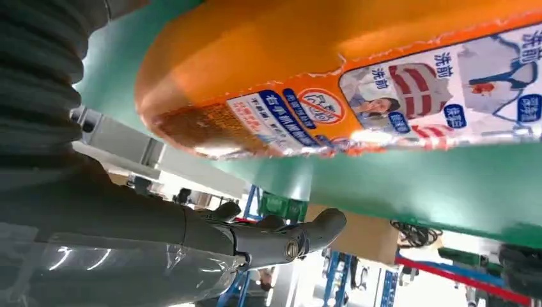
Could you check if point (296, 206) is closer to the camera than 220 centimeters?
Nope.
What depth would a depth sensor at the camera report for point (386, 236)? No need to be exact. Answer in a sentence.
Seen from the camera, point (386, 236) lies at a depth of 69 centimeters.
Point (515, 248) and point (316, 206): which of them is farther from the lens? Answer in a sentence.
Of point (515, 248) and point (316, 206), the one with the larger depth is point (316, 206).
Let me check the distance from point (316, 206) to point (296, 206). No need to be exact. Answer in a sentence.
Point (316, 206) and point (296, 206) sit about 209 centimeters from each other.
